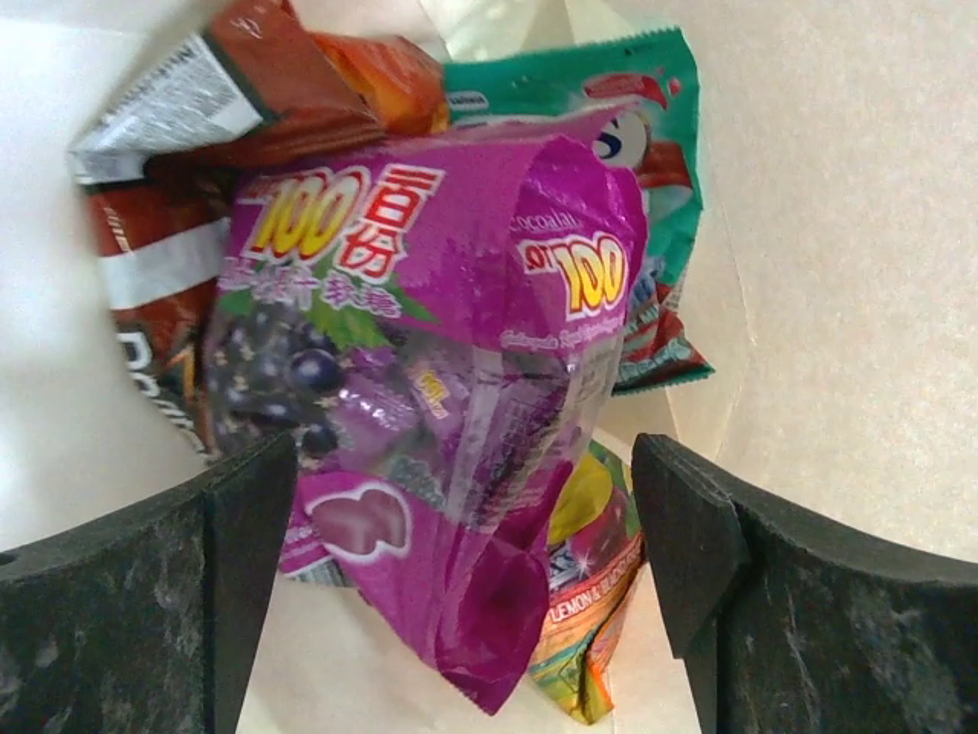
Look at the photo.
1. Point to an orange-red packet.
<291, 77>
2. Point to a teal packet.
<650, 138>
